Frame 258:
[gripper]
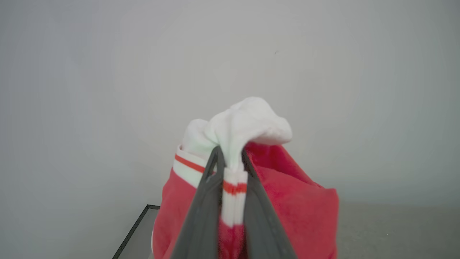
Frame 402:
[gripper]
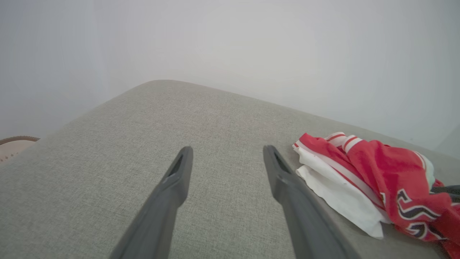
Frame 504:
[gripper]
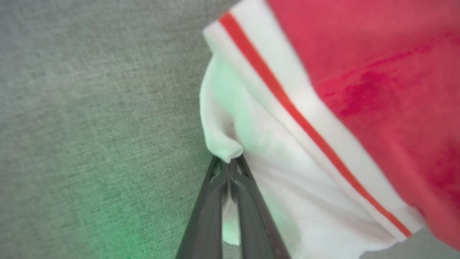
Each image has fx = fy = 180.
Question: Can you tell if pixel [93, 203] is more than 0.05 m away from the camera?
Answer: Yes

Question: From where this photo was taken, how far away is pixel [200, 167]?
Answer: Its depth is about 0.090 m.

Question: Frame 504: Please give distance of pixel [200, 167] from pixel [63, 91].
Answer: Just about 0.072 m.

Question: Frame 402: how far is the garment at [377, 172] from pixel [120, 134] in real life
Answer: They're about 0.362 m apart.

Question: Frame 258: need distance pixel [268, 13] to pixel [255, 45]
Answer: About 0.066 m.

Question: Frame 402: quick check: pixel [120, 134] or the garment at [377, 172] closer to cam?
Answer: The garment at [377, 172] is closer to the camera.

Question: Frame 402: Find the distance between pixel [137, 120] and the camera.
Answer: Looks like 0.316 m.

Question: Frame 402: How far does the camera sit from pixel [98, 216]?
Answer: The depth is 0.186 m.

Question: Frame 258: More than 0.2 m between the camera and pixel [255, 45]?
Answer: Yes

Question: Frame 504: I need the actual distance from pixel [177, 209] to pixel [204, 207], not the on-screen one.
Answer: Roughly 0.041 m.

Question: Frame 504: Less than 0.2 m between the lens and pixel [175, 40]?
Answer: Yes

